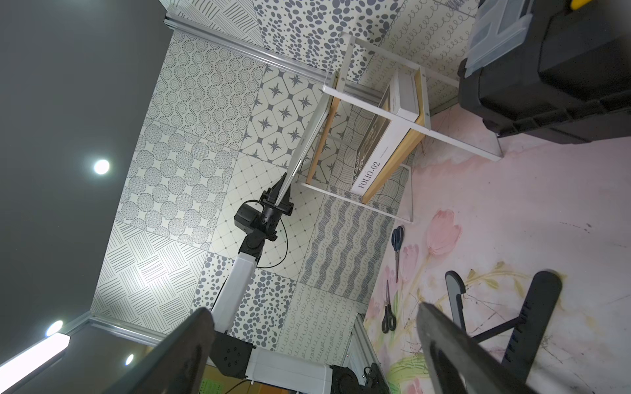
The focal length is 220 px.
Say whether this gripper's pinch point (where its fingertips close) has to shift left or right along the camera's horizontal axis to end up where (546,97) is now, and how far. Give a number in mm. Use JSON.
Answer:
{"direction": "right", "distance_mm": 234}

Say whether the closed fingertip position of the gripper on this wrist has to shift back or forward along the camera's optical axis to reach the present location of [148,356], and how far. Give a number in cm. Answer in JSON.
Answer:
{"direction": "back", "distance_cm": 2.8}

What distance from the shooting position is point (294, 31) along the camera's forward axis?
24.19 inches

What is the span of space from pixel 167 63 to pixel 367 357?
44.03 inches

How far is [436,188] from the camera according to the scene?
0.589 metres

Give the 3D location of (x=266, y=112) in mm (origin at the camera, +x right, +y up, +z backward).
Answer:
(-164, 267, -789)

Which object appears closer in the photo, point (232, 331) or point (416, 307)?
point (416, 307)

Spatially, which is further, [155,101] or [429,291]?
[155,101]

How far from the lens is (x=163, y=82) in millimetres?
768

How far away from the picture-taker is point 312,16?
538mm

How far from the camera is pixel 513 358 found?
29.8 cm

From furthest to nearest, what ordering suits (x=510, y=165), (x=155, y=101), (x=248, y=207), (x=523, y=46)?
(x=155, y=101)
(x=248, y=207)
(x=510, y=165)
(x=523, y=46)

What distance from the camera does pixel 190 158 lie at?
2.552 ft

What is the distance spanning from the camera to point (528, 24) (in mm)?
214

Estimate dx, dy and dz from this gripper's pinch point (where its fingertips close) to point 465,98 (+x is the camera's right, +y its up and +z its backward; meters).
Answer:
(0.203, 0.168, -0.198)

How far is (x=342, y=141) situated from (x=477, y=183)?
1.464 feet

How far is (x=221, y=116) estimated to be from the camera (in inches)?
30.73

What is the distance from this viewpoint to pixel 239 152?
0.787 meters

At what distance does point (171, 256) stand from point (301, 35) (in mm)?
807

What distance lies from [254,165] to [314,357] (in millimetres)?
711

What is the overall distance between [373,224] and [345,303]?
11.67 inches

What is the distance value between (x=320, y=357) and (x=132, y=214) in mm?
845

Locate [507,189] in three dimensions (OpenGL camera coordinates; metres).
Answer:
(0.341, 0.004, -0.386)

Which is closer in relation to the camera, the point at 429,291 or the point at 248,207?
the point at 429,291

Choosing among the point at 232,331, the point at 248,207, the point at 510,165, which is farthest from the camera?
the point at 232,331

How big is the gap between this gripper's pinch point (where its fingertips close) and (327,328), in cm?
85.6

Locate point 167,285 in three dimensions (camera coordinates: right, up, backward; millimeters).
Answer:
(-526, -314, -798)
